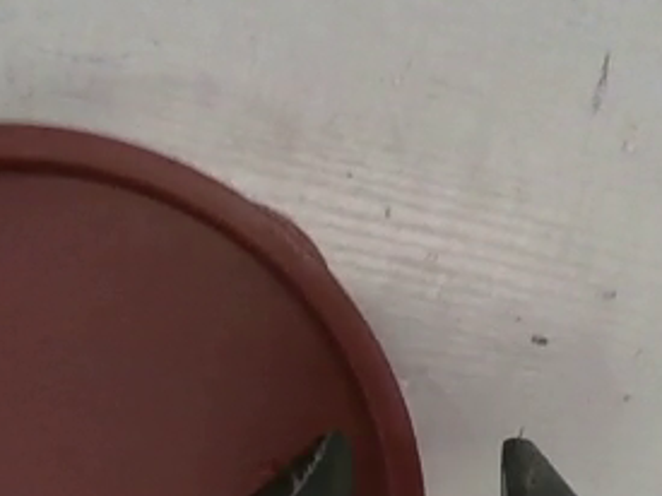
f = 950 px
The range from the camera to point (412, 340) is 24.1 cm.
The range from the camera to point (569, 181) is 24.3 cm.
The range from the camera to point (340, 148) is 24.4 cm.
